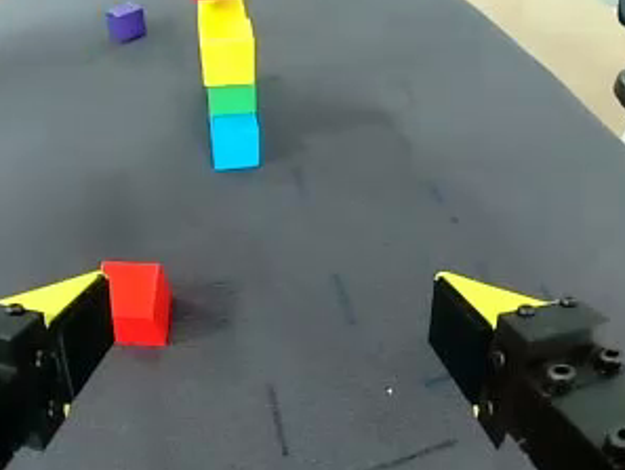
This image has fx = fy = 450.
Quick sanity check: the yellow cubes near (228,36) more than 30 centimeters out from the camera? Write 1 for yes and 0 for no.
0
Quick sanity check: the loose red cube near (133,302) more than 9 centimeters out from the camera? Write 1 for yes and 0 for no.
1
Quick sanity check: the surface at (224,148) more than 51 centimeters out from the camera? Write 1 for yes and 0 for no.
0
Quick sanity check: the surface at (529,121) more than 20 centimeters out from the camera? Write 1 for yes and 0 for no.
1
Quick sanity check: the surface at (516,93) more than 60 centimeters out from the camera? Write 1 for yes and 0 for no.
0
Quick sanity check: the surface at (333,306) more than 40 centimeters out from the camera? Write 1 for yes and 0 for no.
0
